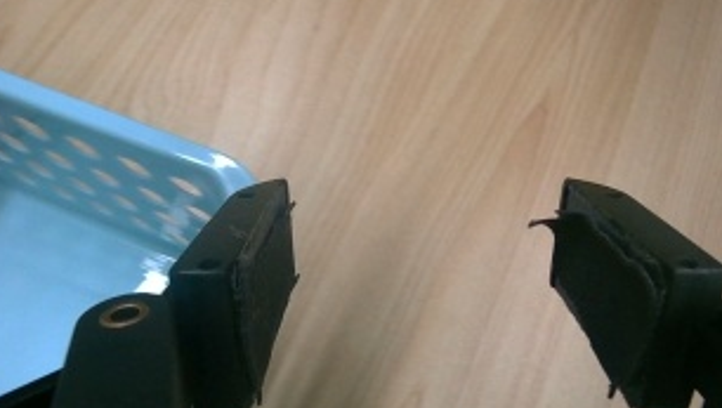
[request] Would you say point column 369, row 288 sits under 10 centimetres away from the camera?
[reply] no
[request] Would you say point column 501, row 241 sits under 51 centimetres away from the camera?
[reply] yes
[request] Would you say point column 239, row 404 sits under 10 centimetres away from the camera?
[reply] yes
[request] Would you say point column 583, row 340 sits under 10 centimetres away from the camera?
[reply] no
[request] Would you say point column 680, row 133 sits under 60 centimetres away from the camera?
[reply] yes
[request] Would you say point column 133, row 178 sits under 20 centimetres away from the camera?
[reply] yes
